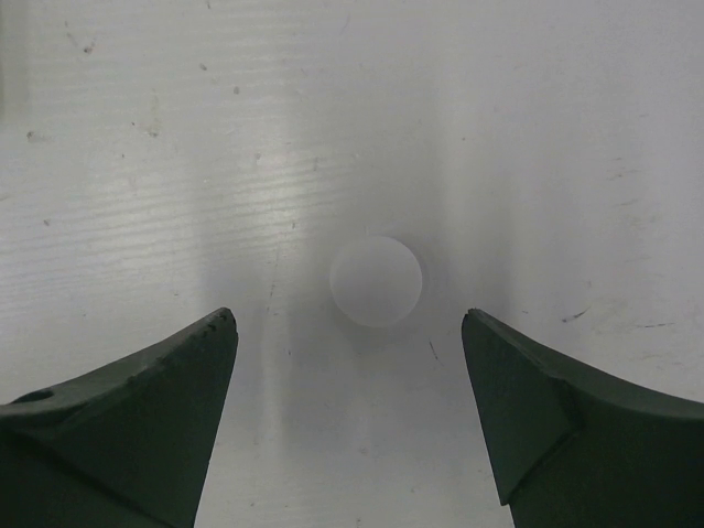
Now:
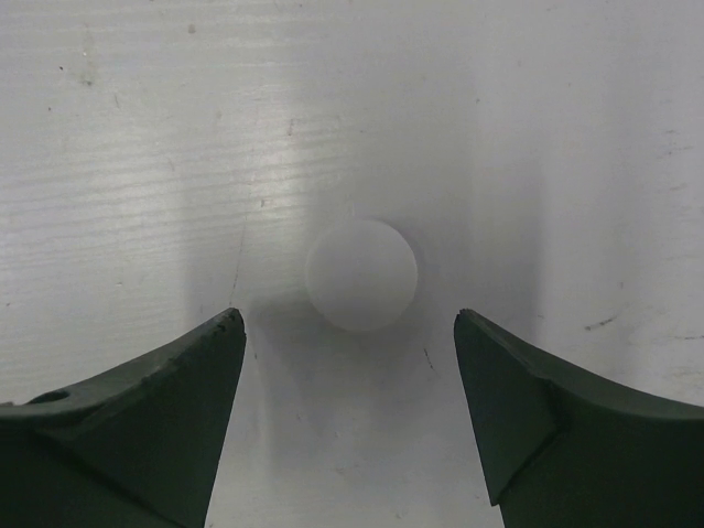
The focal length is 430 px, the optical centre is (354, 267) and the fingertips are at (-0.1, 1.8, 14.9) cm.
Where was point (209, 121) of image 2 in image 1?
[250, 162]
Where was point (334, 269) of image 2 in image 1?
[354, 277]
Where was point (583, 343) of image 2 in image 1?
[561, 333]
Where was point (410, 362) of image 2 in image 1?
[418, 353]
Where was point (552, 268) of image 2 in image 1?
[531, 271]
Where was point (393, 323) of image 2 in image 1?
[404, 320]
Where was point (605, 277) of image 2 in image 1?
[575, 277]
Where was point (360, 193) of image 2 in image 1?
[373, 215]
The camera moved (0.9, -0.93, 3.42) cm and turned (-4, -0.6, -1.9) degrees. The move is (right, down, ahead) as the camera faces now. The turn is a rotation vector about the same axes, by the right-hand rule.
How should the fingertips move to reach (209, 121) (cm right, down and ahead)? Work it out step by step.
In image 1: (250, 162)
Lens distortion: small
With the camera's turn undone = (250, 162) rotated by (4, 0.6, 1.9) degrees = (257, 126)
Disparity in x = 257 - 209 = 48 px
Pixels from centre = 257 - 354 = -97 px
Depth = (focal length * move right - pixels from centre * move ahead) / disparity = (430 * 0.9 - (-97) * 3.42) / 48 = (387 - (-331.74)) / 48 = 718.74 / 48 = 15.0 cm
Right of the camera = (x - centre x) * depth / focal length = (209 - 354) * 15.0 / 430 = -5.1 cm
Down from the camera = (y - centre y) * depth / focal length = (121 - 267) * 15.0 / 430 = -5.1 cm
Offset = (right, down, depth) - fingertips = (-5.1, -5.1, 15.0) - (-0.1, 1.8, 14.9) = (-5.0, -6.9, 0.1) cm
Between the fingers? no
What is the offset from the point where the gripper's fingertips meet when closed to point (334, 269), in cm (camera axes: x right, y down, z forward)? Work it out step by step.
In image 1: (354, 277)
Lens distortion: small
With the camera's turn undone = (354, 277) rotated by (4, 0.6, 1.9) degrees = (359, 247)
Disparity in x = 359 - 334 = 25 px
Pixels from centre = 359 - 354 = 5 px
Depth = (focal length * move right - pixels from centre * move ahead) / disparity = (430 * 0.9 - 5 * 3.42) / 25 = (387 - 17.1) / 25 = 369.9 / 25 = 14.8 cm
Right of the camera = (x - centre x) * depth / focal length = (334 - 354) * 14.8 / 430 = -0.7 cm
Down from the camera = (y - centre y) * depth / focal length = (269 - 267) * 14.8 / 430 = 0.1 cm
Offset = (right, down, depth) - fingertips = (-0.7, 0.1, 14.8) - (-0.1, 1.8, 14.9) = (-0.6, -1.7, -0.1) cm
Between the fingers? maybe
